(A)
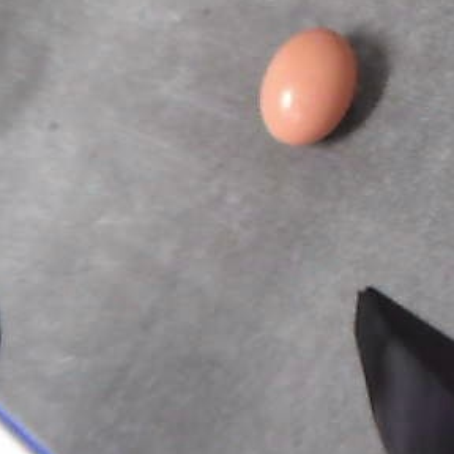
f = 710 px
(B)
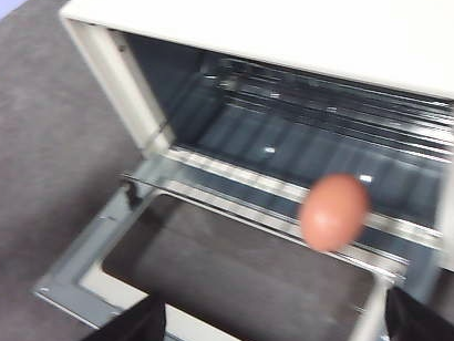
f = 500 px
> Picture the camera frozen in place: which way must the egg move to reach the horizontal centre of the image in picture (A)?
Left
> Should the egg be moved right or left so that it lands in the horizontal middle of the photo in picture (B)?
Left
